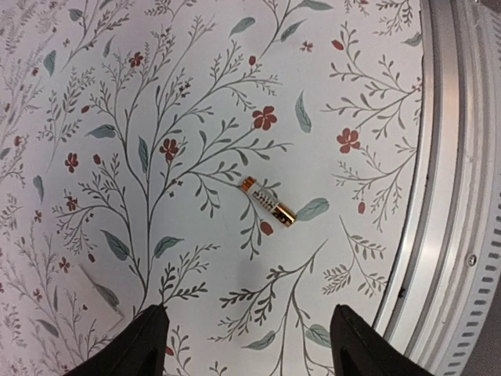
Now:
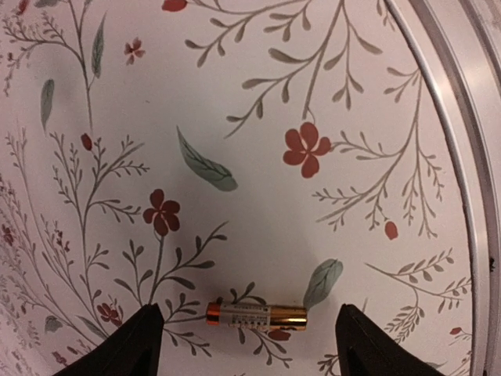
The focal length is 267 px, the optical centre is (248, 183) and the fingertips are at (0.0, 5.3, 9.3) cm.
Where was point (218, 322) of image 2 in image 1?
[248, 189]
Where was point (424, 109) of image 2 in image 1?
[408, 165]
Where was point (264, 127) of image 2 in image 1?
[338, 119]
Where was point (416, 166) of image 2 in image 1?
[390, 186]
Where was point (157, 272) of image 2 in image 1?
[233, 143]
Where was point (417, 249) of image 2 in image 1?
[368, 230]
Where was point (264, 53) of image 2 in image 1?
[358, 93]
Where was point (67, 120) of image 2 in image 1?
[249, 43]
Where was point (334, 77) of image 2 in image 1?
[378, 123]
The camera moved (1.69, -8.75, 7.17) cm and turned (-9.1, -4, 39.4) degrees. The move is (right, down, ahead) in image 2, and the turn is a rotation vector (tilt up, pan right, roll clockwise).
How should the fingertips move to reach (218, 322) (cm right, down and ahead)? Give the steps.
In image 1: (248, 189)
Lens distortion: too large to triangulate
Depth by eye ≈ 10.5 cm
Right of the camera ≈ -1.3 cm
Down from the camera ≈ 6.0 cm
From the fingertips = (right, down, depth) - fingertips = (-1.3, 6.0, 10.5) - (0.0, 5.3, 9.3) = (-1.3, 0.7, 1.2) cm
Is that point where the fingertips would close? maybe
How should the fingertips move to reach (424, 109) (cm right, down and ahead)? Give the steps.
In image 1: (408, 165)
Lens distortion: too large to triangulate
Depth by eye ≈ 8.8 cm
Right of the camera ≈ 7.0 cm
Down from the camera ≈ -3.0 cm
From the fingertips = (right, down, depth) - fingertips = (7.0, -3.0, 8.8) - (0.0, 5.3, 9.3) = (7.0, -8.3, -0.5) cm
Is that point where the fingertips would close? no
